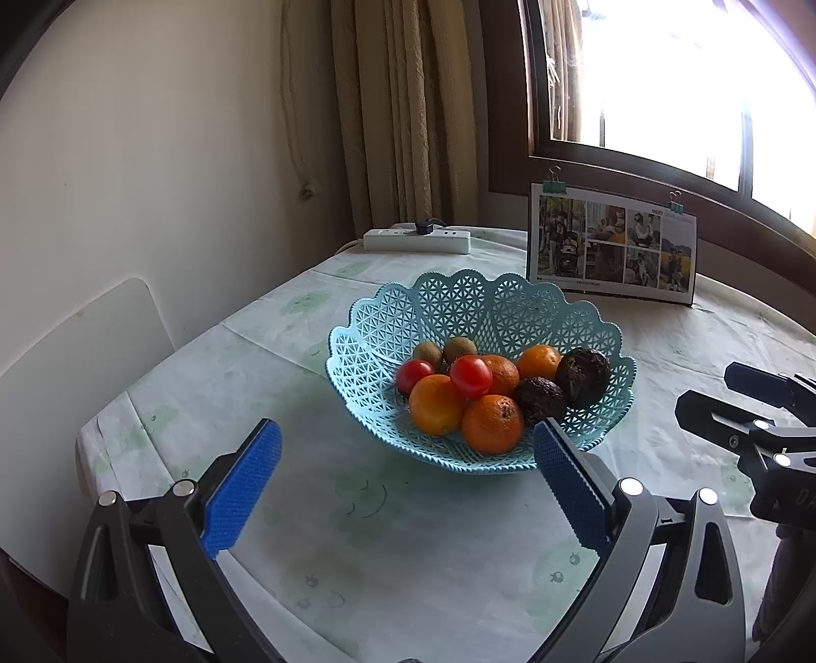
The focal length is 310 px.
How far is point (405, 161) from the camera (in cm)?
71.2
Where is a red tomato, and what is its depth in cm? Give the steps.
Position in the image: (472, 376)
Edges: (458, 358), (485, 394)
Size in pixels = √((485 − 458)² + (394 − 358)²) = 45 px
Actual size ≈ 2.7 cm
Distance = focal length × actual size / size in pixels = 310 × 2.7 / 45 = 18.6 cm
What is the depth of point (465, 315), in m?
0.295
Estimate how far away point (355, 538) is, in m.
0.146
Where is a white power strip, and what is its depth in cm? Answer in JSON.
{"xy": [443, 240], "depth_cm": 50.2}
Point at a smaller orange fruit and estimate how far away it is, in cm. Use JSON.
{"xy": [494, 419], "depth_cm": 17.2}
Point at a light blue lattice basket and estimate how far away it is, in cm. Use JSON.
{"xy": [508, 314], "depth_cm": 28.6}
